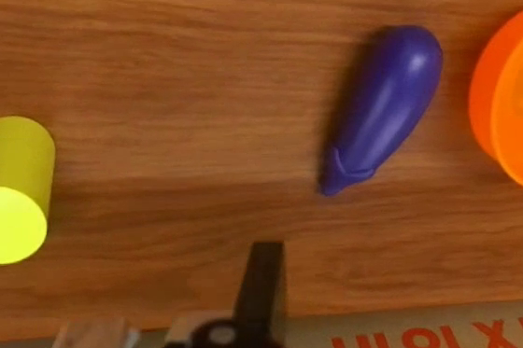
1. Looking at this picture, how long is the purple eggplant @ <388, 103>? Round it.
3 inches
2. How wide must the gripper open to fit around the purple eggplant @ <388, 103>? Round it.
1 inch
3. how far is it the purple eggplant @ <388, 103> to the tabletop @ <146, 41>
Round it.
4 inches
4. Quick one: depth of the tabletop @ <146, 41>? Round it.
11 inches
